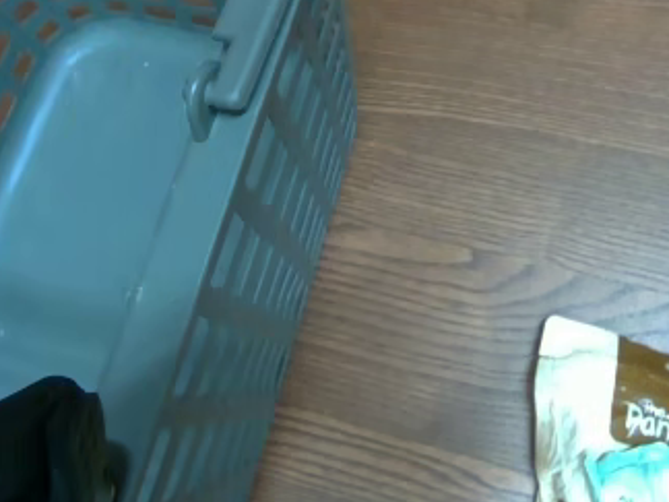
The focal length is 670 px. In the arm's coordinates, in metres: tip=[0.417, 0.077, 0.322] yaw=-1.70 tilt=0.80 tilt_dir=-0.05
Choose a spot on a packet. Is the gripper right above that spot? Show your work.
Packet: pixel (643, 408)
Spot straight below the gripper: (446, 419)
Offset right in the picture: about 0.110 m
Offset up in the picture: about 0.007 m
Picture right, in the arm's axes = (cos(yaw), sin(yaw)) = (cos(-1.70), sin(-1.70)) = (-0.129, -0.992)
Picture up, in the arm's axes = (-sin(yaw), cos(yaw)) = (0.992, -0.129)
Move = offset right * picture right + offset up * picture up = 0.110 * (-0.129, -0.992) + 0.007 * (0.992, -0.129) = (-0.007, -0.110) m
New position = tip + move = (0.417, 0.077) + (-0.007, -0.110) = (0.410, -0.033) m
Length of the move = sqrt((-0.007)^2 + (-0.110)^2) = 0.110 m
Lined up (within 0.02 m)? 0.110 >= 0.02, so no
